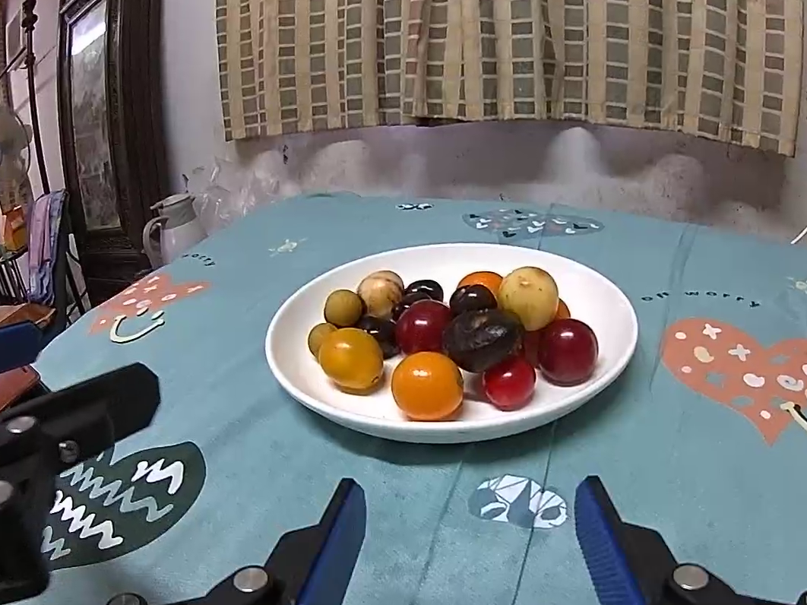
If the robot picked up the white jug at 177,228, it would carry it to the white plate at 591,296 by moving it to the right in the frame.
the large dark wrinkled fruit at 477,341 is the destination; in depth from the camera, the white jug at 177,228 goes closer
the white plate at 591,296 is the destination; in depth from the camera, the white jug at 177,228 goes closer
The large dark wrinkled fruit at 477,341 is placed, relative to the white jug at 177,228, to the right in this shot.
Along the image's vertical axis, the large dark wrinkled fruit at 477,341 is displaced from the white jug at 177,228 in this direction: down.
